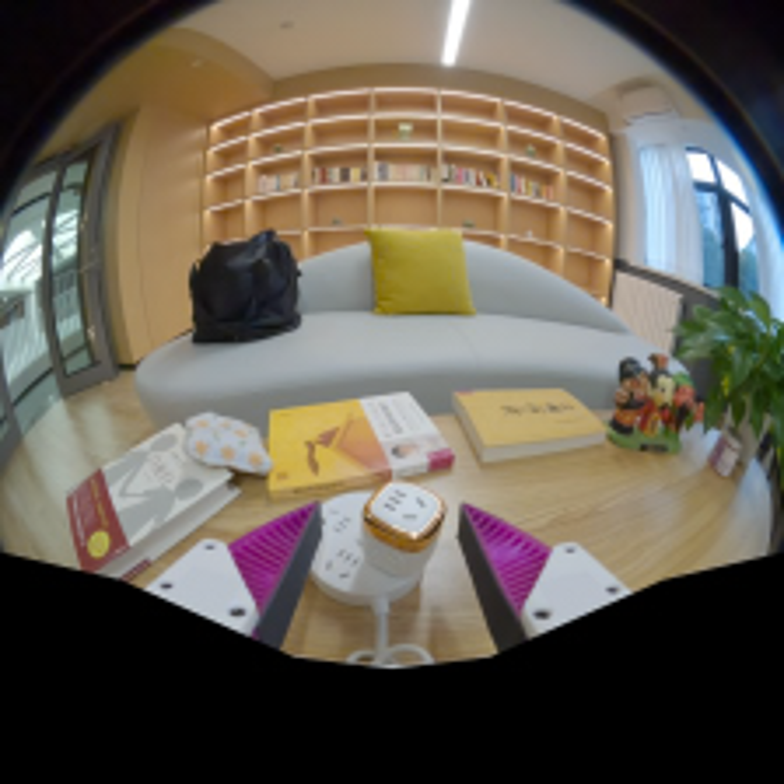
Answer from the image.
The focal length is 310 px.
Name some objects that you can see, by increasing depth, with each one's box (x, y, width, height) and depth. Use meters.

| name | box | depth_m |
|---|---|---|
| white power strip | [147, 539, 112, 98] | 0.069 |
| white power strip | [522, 542, 108, 95] | 0.072 |
| white power strip | [364, 480, 80, 98] | 0.172 |
| white power strip | [312, 490, 108, 116] | 0.190 |
| white patterned pouch | [186, 413, 87, 63] | 0.268 |
| yellow book | [270, 392, 185, 108] | 0.348 |
| yellow book | [452, 388, 154, 74] | 0.369 |
| black bag | [189, 231, 112, 112] | 0.760 |
| gray sofa | [136, 242, 518, 192] | 1.074 |
| yellow pillow | [364, 228, 112, 87] | 1.091 |
| wooden bookshelf | [203, 88, 413, 216] | 2.080 |

